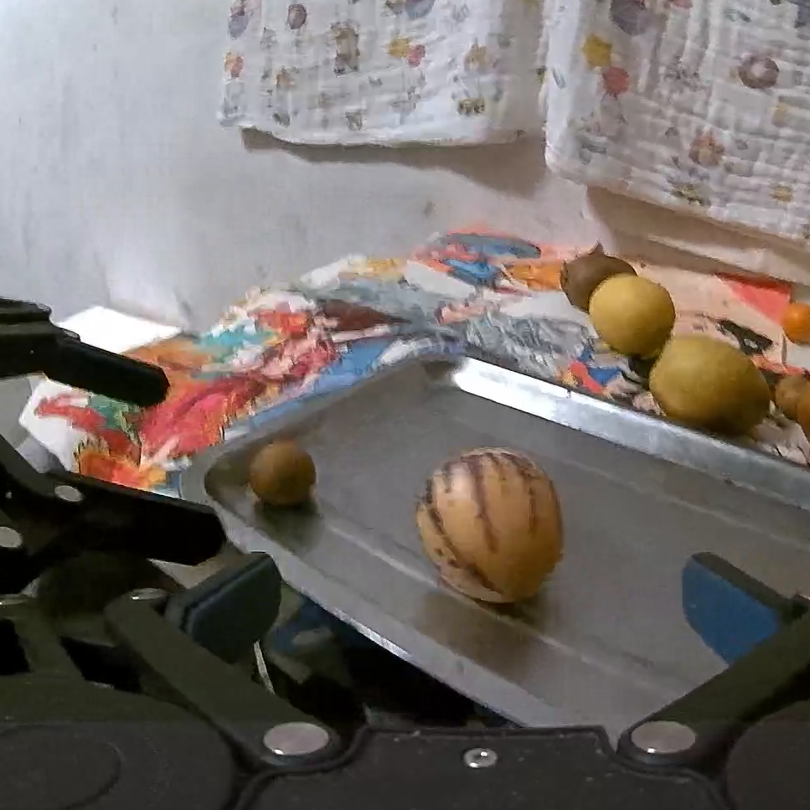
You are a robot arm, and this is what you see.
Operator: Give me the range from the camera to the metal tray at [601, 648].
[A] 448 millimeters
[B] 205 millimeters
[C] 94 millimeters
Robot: [B]
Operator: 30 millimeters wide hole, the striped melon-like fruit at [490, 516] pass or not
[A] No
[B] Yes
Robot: [A]
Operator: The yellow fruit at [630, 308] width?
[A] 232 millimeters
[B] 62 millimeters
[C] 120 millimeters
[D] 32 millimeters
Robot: [B]
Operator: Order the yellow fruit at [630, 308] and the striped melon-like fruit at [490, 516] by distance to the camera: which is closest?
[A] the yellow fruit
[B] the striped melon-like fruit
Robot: [B]
